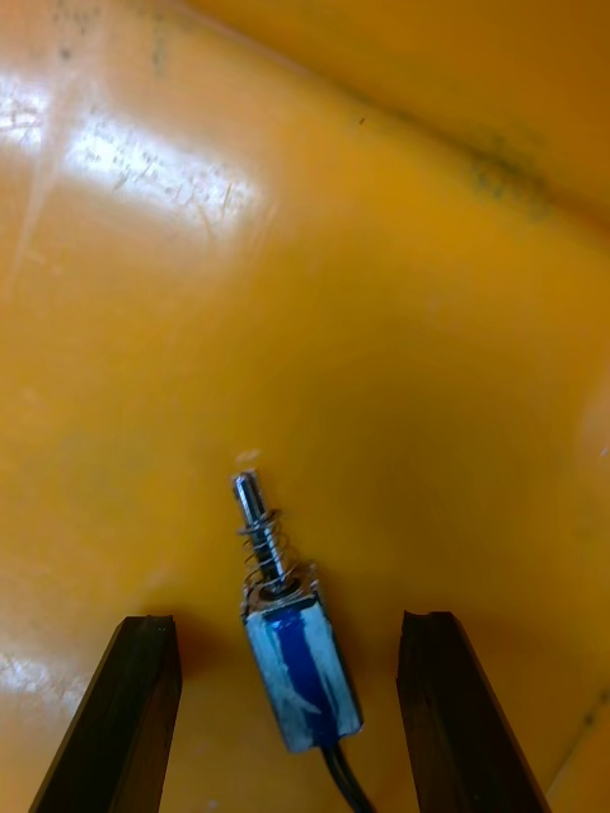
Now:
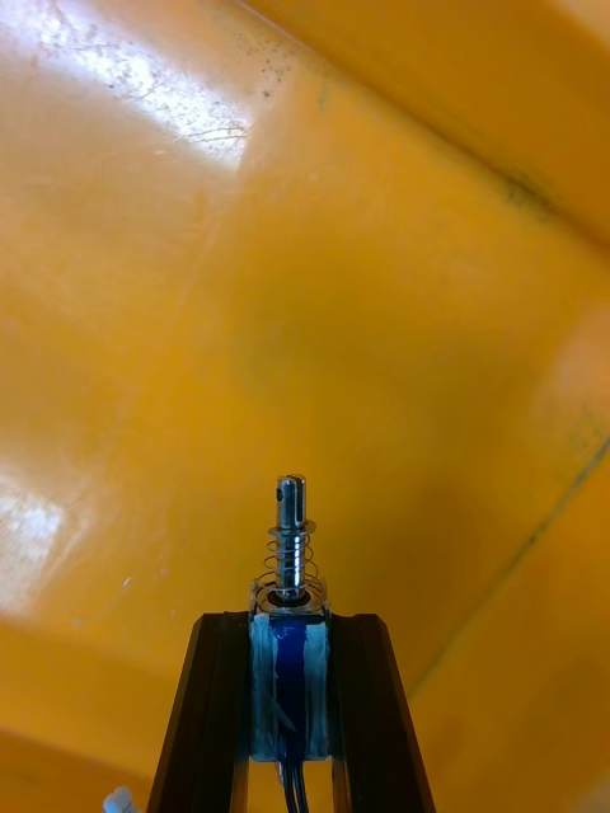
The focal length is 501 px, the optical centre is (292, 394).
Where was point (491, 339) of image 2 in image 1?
[481, 409]
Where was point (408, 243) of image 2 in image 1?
[325, 267]
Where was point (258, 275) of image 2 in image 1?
[88, 339]
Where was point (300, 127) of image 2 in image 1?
[127, 102]
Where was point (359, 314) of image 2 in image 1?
[259, 387]
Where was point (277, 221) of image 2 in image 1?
[108, 252]
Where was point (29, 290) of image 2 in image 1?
out of view
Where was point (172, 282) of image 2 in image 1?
out of view
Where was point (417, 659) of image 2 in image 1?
out of view
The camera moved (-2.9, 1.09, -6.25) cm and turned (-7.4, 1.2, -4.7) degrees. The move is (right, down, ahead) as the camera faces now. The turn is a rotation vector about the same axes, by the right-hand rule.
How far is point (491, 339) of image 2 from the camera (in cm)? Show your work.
In image 1: (481, 409)
Lens distortion: small
Without the rotation = (481, 409) rotated by (7.4, -1.2, 4.7) degrees = (470, 359)
Disparity in x = 470 − 491 = -21 px
Pixels from centre = 470 − 292 = 178 px
Depth = (focal length × move right − pixels from centre × move ahead) ÷ disparity = (501 × (-2.9) − 178 × (-6.25)) ÷ (-21) = (-1452.9 − (-1112.5)) ÷ (-21) = -340.4 ÷ (-21) = 16.2 cm
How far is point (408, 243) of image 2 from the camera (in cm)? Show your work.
In image 1: (325, 267)
Lens distortion: small
Without the rotation = (325, 267) rotated by (7.4, -1.2, 4.7) degrees = (329, 199)
Disparity in x = 329 − 408 = -79 px
Pixels from centre = 329 − 292 = 37 px
Depth = (focal length × move right − pixels from centre × move ahead) ÷ disparity = (501 × (-2.9) − 37 × (-6.25)) ÷ (-79) = (-1452.9 − (-231.25)) ÷ (-79) = -1221.65 ÷ (-79) = 15.5 cm
